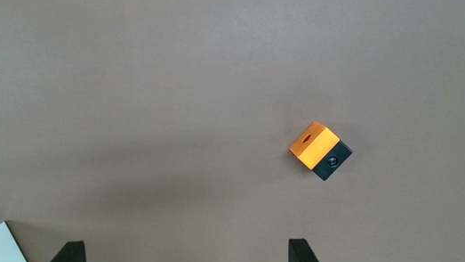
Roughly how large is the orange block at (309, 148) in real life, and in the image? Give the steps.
Real size ≈ 7.0 cm
Edges: (299, 159), (328, 129)
Size in pixels = √((328 - 299)² + (159 - 129)²) = 42 px
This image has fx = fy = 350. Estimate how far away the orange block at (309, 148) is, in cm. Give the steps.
Distance from the camera = focal length × real size / size in pixels = 350 × 7.0 / 42 = 58.3 cm
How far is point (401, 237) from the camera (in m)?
0.68
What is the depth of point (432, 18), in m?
0.62
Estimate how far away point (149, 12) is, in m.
0.63
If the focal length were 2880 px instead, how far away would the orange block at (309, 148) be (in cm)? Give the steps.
Distance from the camera = focal length × real size / size in pixels = 2880 × 7.0 / 42 = 480.0 cm
